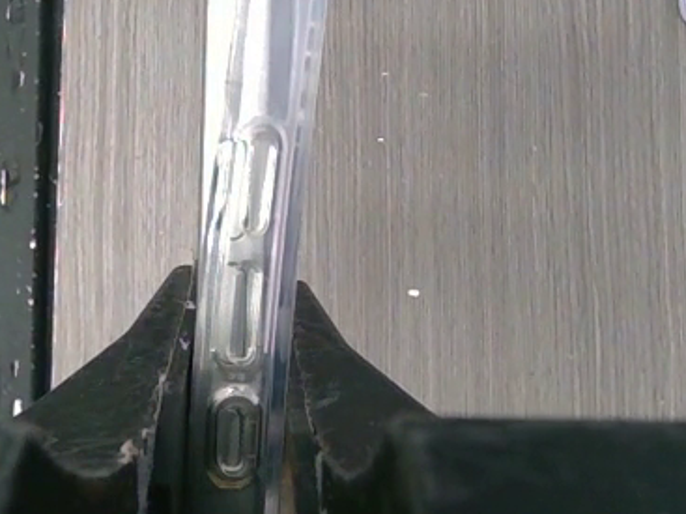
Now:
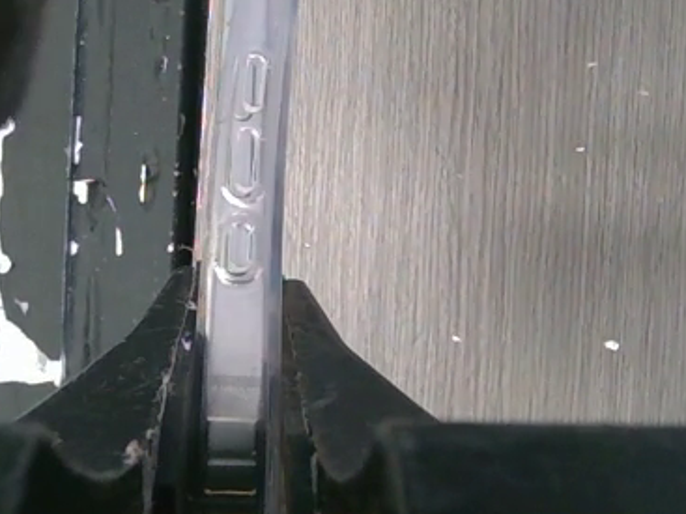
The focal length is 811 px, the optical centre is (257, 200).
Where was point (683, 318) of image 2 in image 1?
[463, 265]
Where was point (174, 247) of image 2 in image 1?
[36, 244]
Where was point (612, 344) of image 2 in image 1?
[414, 291]
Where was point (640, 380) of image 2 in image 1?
[436, 317]
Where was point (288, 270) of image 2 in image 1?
[145, 255]
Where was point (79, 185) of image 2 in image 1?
out of view
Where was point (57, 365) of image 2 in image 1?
out of view
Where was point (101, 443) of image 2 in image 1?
on the gripper
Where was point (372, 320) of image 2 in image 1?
hidden
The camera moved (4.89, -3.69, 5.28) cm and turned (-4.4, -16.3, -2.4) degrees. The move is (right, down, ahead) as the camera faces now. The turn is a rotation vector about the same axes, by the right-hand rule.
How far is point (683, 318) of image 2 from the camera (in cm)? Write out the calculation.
In image 1: (463, 265)
Lens distortion: small
With the camera's turn undone = (463, 265) rotated by (4.4, 16.3, 2.4) degrees = (732, 221)
Shift in y = 221 - 318 = -97 px
Pixels from centre = 221 - 200 = 21 px
Depth = (focal length * move down - pixels from centre * move ahead) / shift = (811 * (-3.69) - 21 * 5.28) / (-97) = (-2992.59 - 110.88) / (-97) = -3103.47 / (-97) = 32.0 cm
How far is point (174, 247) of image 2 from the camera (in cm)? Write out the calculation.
In image 1: (36, 244)
Lens distortion: small
With the camera's turn undone = (36, 244) rotated by (4.4, 16.3, 2.4) degrees = (272, 177)
Shift in x = 272 - 174 = 98 px
Pixels from centre = 272 - 257 = 15 px
Depth = (focal length * move right - pixels from centre * move ahead) / shift = (811 * 4.89 - 15 * 5.28) / 98 = (3965.79 - 79.2) / 98 = 3886.59 / 98 = 39.7 cm
